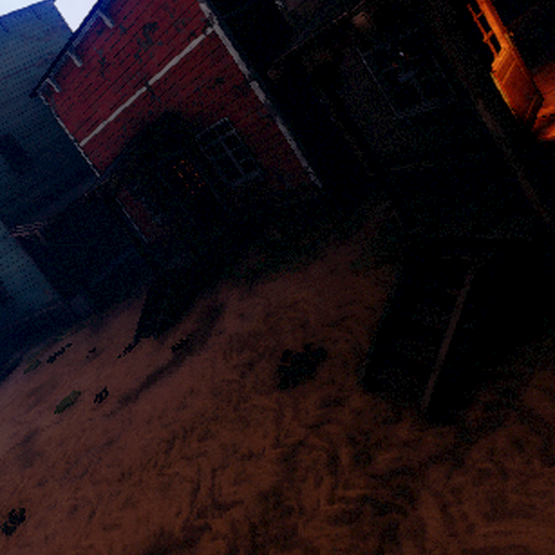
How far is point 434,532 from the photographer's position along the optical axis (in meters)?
4.99

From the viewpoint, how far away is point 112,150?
16.3 meters

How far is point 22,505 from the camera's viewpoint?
9725 mm

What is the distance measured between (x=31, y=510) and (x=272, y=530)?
17.9 feet

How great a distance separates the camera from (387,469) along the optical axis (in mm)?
5905

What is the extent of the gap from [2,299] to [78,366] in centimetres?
983

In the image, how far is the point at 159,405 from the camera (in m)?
10.1

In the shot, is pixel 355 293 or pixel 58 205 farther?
pixel 58 205

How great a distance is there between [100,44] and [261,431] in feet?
35.0

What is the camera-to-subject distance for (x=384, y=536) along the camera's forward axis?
5.25m

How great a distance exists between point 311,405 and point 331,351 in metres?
1.06

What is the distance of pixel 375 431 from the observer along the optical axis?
644cm

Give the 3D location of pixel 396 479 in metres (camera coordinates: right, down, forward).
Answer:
(1.03, 1.84, 5.70)

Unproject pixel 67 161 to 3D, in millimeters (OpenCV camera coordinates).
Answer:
(-8390, -4594, 21656)

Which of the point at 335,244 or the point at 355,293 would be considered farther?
the point at 335,244

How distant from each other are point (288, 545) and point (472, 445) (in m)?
1.94

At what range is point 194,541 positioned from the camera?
6528 millimetres

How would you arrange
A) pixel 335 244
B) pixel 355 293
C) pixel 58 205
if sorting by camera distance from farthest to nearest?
pixel 58 205 > pixel 335 244 > pixel 355 293

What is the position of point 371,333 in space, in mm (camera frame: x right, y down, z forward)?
(1180, 722, 8105)

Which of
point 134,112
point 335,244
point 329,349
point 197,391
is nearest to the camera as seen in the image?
point 329,349

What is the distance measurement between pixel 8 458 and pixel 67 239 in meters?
10.6

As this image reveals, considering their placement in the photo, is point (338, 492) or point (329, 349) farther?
point (329, 349)

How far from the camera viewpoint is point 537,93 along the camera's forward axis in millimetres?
8939
